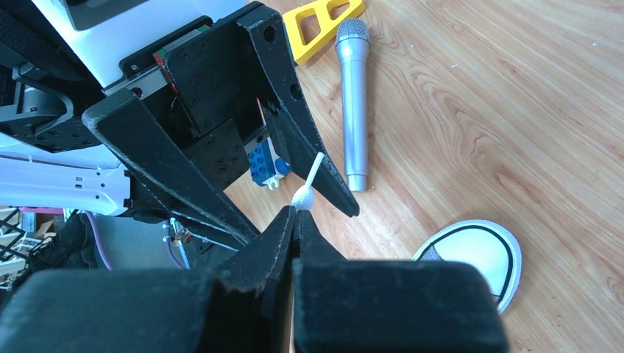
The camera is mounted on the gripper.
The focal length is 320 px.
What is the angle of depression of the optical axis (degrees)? 55 deg
